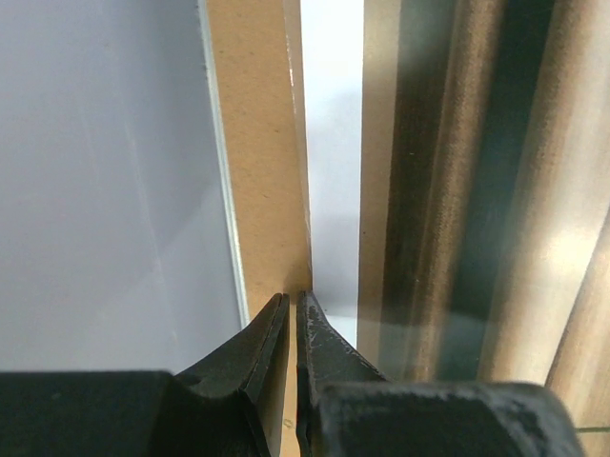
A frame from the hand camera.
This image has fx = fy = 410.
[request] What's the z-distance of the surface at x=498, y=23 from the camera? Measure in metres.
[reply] Looks like 0.098 metres.
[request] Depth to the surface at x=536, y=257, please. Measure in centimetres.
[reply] That's 11.8 centimetres.
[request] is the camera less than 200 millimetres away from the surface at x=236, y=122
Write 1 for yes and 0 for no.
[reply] 1
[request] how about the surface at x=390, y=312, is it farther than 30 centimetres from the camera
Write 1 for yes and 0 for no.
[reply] 0
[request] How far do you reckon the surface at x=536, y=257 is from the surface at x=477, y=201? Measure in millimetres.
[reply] I'd say 24 millimetres.
